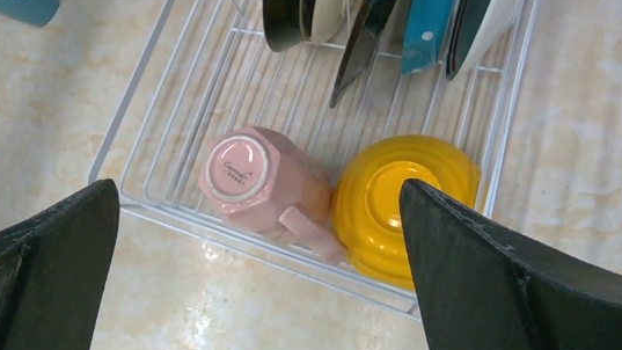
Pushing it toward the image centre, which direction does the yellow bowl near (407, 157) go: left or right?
left
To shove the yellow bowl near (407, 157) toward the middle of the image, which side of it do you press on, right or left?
right
